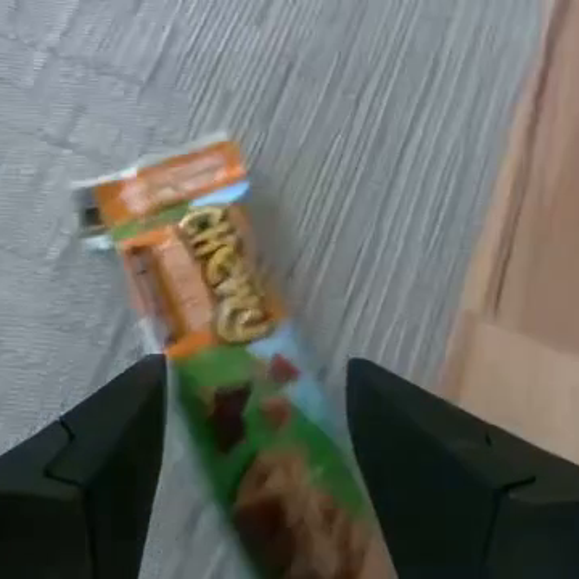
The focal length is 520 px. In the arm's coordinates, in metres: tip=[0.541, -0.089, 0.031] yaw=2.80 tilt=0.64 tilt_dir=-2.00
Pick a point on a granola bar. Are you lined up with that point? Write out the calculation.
Granola bar: pixel (213, 322)
Going straight down, the gripper lands at: (264, 385)
Error right in the picture: about -0.011 m
Error up in the picture: about 0.013 m
Picture right, in the arm's axes = (cos(yaw), sin(yaw)) = (cos(2.80), sin(2.80)) = (-0.942, 0.335)
Picture up, in the arm's axes = (-sin(yaw), cos(yaw)) = (-0.335, -0.942)
Move = error right * picture right + error up * picture up = -0.011 * (-0.942, 0.335) + 0.013 * (-0.335, -0.942) = (0.006, -0.016) m
Target = tip + move = (0.541, -0.089) + (0.006, -0.016) = (0.547, -0.105) m
Length of the move = sqrt(0.006^2 + (-0.016)^2) = 0.017 m
Lined up (within 0.02 m)? 0.017 < 0.02, so yes
